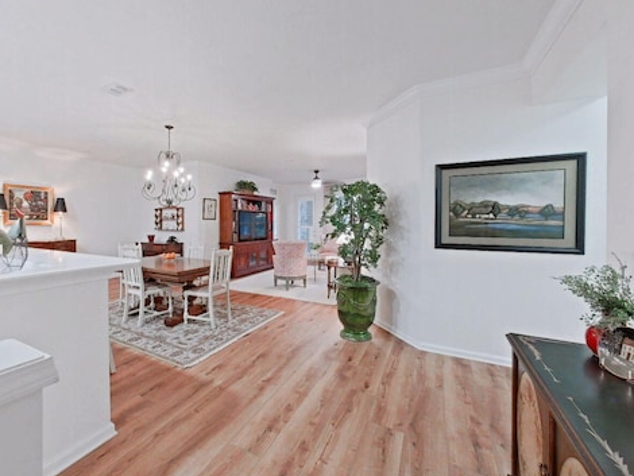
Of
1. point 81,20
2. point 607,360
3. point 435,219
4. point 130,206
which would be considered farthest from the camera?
point 130,206

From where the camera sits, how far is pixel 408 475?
172 centimetres

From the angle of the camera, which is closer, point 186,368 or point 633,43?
point 633,43

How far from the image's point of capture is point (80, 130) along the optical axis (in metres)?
3.75

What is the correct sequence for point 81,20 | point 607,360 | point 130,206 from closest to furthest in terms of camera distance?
point 607,360 < point 81,20 < point 130,206

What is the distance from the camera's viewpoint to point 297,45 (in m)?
2.15

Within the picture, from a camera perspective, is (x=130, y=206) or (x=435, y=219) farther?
(x=130, y=206)

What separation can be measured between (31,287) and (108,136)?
3598mm

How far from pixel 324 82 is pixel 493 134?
5.05 feet

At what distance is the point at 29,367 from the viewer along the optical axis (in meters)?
0.48

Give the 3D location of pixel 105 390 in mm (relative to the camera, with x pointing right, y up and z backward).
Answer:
(-1282, -912, -1746)

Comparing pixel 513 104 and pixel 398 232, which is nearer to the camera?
pixel 513 104

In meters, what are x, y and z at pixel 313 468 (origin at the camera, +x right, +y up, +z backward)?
(-0.04, -1.22, -1.70)

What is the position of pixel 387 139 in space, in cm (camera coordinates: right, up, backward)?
(77, 114, -356)

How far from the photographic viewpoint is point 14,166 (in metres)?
4.50

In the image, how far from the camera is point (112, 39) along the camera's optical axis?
6.31 feet

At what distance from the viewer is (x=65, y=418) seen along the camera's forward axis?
1550 mm

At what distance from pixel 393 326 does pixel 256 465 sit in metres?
2.23

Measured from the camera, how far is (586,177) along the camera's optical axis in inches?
102

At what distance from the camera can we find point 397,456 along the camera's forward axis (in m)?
1.84

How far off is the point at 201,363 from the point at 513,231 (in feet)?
9.59

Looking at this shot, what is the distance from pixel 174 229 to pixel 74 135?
270 centimetres

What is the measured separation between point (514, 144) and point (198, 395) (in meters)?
3.23
